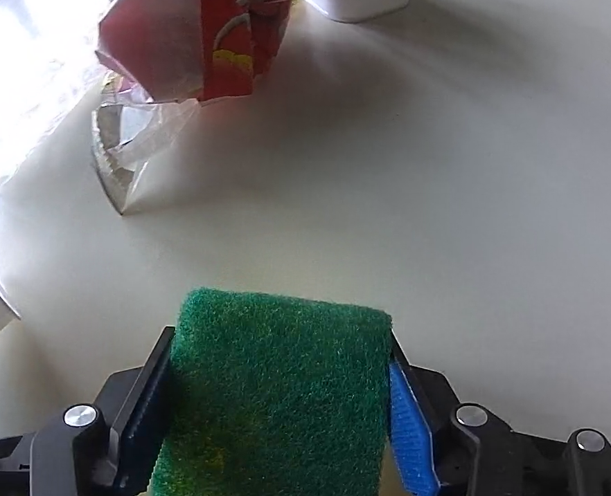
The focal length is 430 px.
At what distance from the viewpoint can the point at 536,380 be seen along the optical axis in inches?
5.19

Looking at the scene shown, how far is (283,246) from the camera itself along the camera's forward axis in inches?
6.48

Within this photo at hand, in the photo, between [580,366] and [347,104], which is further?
[347,104]

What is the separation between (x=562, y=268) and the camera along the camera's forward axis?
15.0 centimetres

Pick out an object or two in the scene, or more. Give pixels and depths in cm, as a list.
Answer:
- torn foil wrapper [120,155]: 16.3 cm
- crumpled red snack bag [197,23]: 15.2 cm

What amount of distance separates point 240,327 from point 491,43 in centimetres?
21.7

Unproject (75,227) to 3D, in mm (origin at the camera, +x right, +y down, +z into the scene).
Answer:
(-106, -9, 177)

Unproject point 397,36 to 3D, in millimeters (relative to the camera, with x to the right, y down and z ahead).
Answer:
(54, -120, 219)

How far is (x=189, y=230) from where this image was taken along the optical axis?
17.1 centimetres

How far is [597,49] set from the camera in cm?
21.0

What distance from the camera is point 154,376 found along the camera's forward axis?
0.305 ft

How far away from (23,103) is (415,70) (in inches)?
9.77

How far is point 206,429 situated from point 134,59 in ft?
0.474

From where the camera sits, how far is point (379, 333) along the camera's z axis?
10.7 centimetres

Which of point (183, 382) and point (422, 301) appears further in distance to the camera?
point (422, 301)

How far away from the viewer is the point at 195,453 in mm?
90

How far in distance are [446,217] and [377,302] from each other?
46 millimetres

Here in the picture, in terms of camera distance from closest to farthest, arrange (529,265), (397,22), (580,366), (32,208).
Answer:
(580,366)
(529,265)
(32,208)
(397,22)
